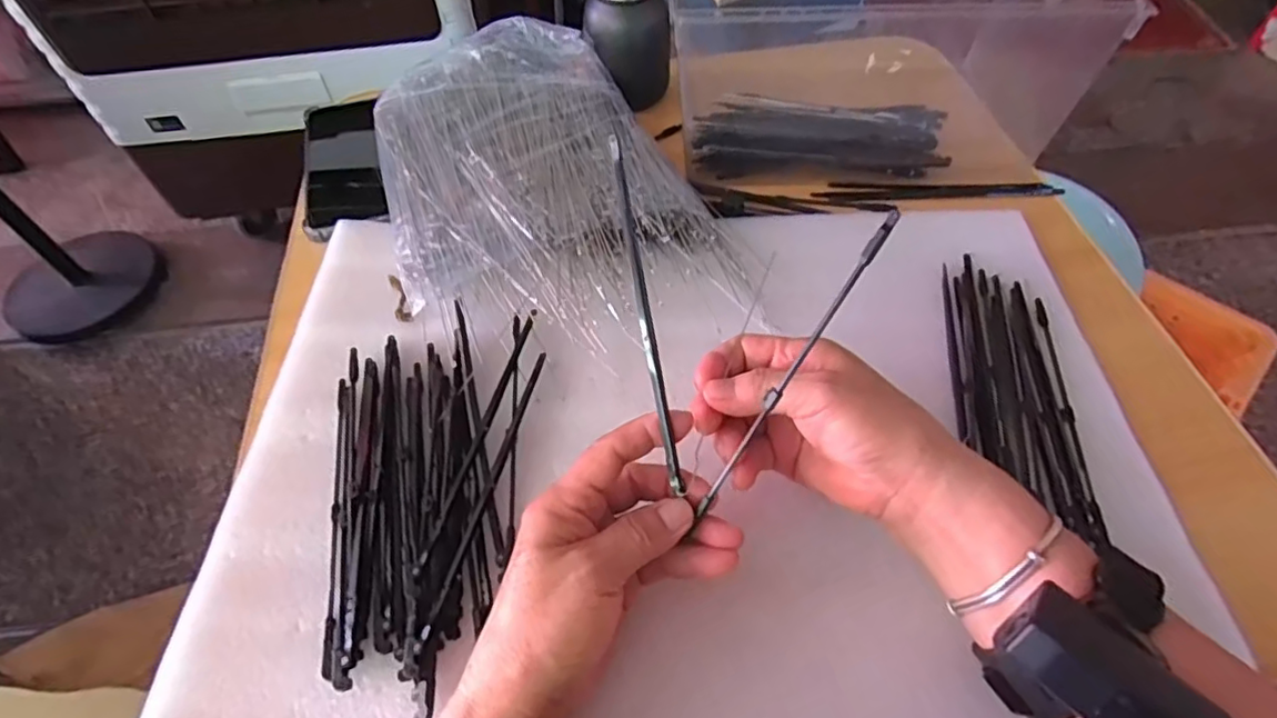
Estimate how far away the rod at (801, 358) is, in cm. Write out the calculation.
Edge pixels: (897, 210), (695, 516)
Actual size ≈ 15.7 cm
Size in the image = √((897 - 695)² + (516 - 210)²) = 367 px
Focal length ≈ 660 px
Distance = focal length × actual size / size in the image = 660 × 15.7 / 367 = 28.2 cm
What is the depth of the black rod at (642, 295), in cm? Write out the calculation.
Edge pixels: (613, 135), (679, 497)
Actual size ≈ 16.9 cm
Size in the image = √((679 - 613)² + (497 - 135)²) = 368 px
Distance = focal length × actual size / size in the image = 660 × 16.9 / 368 = 30.3 cm
